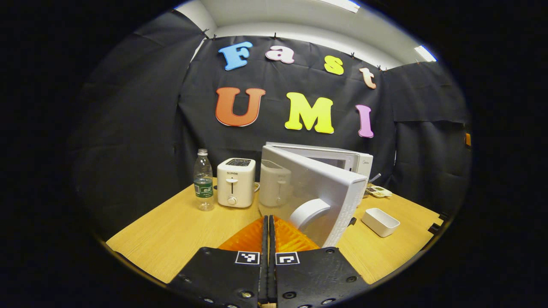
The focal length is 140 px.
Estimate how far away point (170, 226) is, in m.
0.238
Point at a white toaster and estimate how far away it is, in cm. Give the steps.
Pixel: (236, 168)
Edge pixels: (217, 182), (254, 183)
Apparent span = sqrt((254 - 217)**2 + (183 - 182)**2) = 37 px
True span ~ 11.8 cm
Distance = focal length * true span / apparent span = 140 * 11.8 / 37 = 44.6 cm
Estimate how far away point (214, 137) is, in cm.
75.7
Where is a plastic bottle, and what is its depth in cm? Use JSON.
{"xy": [202, 166], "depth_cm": 35.4}
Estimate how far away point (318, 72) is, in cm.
79.7
